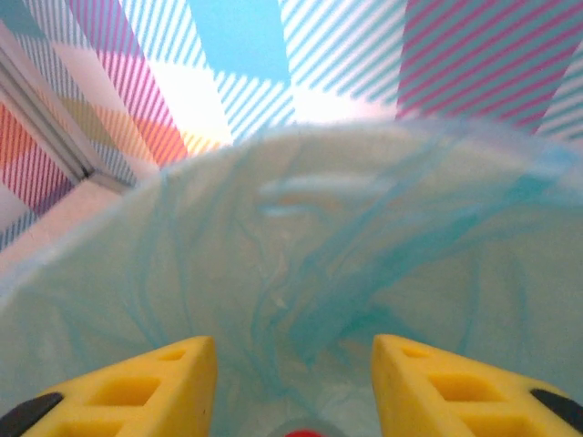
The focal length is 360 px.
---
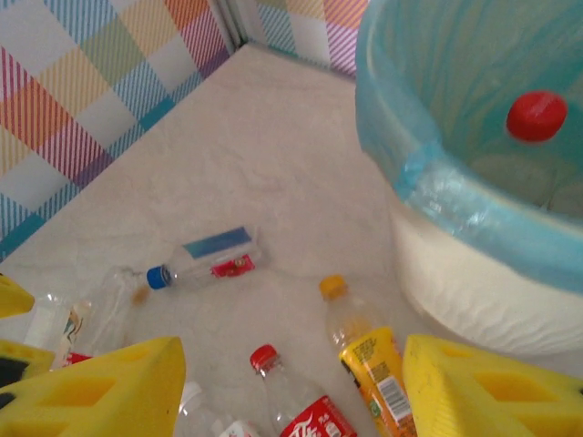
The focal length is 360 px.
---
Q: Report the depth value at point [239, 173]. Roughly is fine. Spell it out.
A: Five hundred seventy-nine millimetres
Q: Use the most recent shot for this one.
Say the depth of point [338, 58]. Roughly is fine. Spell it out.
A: Six hundred forty-three millimetres
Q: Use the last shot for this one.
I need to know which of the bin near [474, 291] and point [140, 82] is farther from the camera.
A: Point [140, 82]
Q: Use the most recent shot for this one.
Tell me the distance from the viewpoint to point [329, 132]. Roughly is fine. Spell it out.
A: Five hundred seventy-eight millimetres
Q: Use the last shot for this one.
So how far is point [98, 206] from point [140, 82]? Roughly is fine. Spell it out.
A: Two hundred sixty-three millimetres
